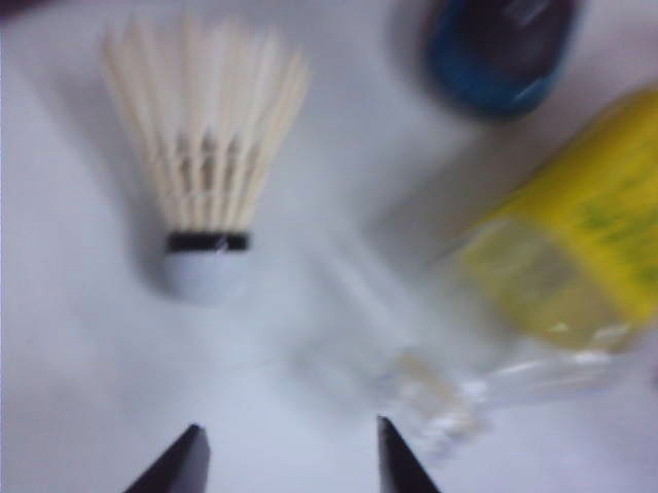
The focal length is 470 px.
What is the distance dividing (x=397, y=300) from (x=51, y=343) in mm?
119

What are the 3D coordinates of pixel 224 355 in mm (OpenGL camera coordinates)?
(-39, -38, -162)

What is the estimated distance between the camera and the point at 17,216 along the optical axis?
159 millimetres

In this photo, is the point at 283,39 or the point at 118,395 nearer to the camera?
the point at 118,395

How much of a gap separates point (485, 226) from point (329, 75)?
0.304 feet

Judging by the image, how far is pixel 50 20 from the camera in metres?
0.178

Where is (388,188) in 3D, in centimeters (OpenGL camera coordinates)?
(2.1, 2.4, -19.0)

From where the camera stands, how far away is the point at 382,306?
0.583 feet

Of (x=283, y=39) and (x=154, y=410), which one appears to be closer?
(x=154, y=410)

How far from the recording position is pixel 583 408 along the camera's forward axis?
18.4 cm

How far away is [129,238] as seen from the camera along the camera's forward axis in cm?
16.5

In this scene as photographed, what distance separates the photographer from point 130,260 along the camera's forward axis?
163mm

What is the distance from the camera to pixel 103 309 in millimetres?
158

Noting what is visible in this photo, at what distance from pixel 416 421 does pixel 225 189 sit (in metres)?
0.106

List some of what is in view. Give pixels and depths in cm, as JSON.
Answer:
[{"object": "bottle", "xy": [545, 267], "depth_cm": 13.7}]

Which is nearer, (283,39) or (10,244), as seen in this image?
(10,244)

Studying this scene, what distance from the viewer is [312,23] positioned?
0.664 feet

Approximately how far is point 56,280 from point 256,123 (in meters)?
0.085
